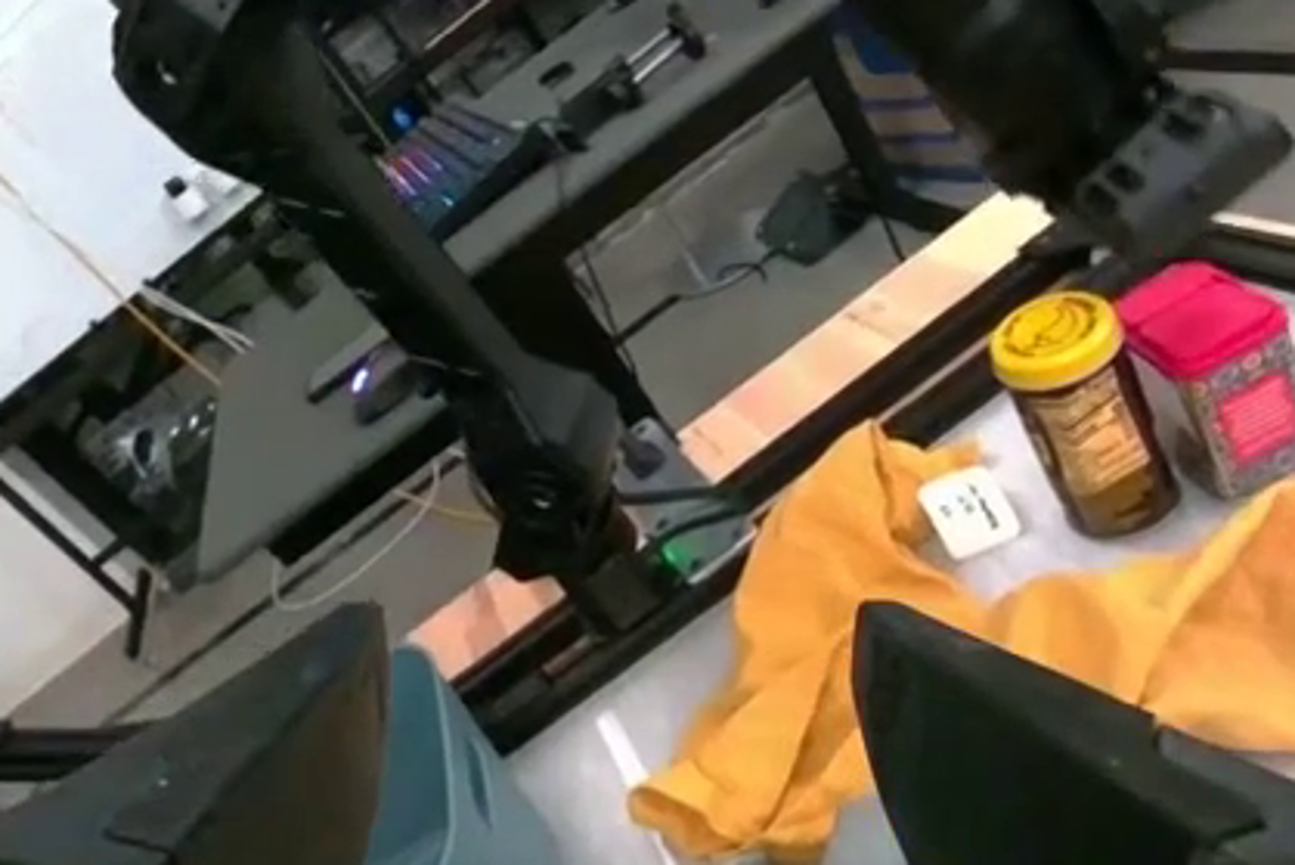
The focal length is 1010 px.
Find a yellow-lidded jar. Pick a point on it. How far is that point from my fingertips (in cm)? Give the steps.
Where the fingertips would meet: pixel (628, 644), depth ≈ 10.9 cm
Yellow-lidded jar: pixel (1064, 370), depth ≈ 41.6 cm
Ahead = object depth - fingertip depth = 41.6 - 10.9 = 30.7 cm
Right of the fingertips ≈ 21.1 cm
Down from the fingertips ≈ -6.1 cm
Distance = sqrt(ahead^2 + right^2 + down^2) = sqrt(30.7^2 + 21.1^2 + (-6.1)^2) = 37.7 cm
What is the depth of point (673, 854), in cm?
47.2
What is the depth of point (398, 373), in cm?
96.3
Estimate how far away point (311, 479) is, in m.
0.973
